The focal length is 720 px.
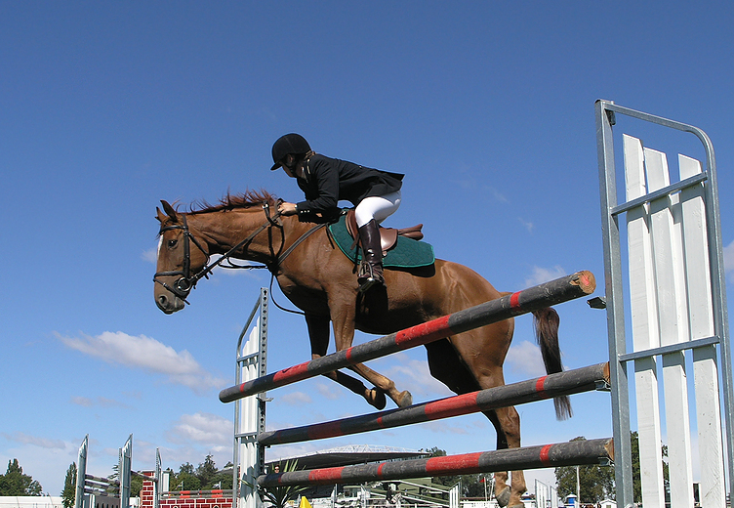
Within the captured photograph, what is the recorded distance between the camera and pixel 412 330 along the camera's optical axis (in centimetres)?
405

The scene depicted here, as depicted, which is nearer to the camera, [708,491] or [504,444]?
[708,491]

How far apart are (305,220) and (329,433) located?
5.09 feet

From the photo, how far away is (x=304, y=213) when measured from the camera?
203 inches

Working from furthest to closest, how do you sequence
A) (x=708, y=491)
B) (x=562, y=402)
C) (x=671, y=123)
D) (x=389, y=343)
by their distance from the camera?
(x=562, y=402) → (x=389, y=343) → (x=671, y=123) → (x=708, y=491)

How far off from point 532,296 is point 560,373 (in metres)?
0.37

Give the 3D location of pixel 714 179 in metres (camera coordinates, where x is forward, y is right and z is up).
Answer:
(3.04, 1.45, 0.31)

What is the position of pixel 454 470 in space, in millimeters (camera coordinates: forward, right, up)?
(3920, 477, -1183)

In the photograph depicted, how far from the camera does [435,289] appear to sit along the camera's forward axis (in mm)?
5263

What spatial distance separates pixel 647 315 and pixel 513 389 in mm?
741

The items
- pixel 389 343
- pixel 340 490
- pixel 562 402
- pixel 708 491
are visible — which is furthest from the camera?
pixel 340 490

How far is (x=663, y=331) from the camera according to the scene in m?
3.08

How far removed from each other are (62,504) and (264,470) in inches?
1181

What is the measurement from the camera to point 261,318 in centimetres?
641

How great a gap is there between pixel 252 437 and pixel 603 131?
4030 mm

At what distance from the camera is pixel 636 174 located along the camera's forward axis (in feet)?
11.0

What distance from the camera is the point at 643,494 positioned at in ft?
9.99

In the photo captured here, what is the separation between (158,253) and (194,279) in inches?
13.4

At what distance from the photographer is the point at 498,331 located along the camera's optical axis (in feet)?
17.1

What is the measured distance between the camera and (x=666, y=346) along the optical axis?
3.02 m

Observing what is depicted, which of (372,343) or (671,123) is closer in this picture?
(671,123)

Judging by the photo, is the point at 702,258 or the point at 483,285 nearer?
the point at 702,258

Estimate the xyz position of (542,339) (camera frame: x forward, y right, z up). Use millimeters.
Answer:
(5155, 1250, -611)
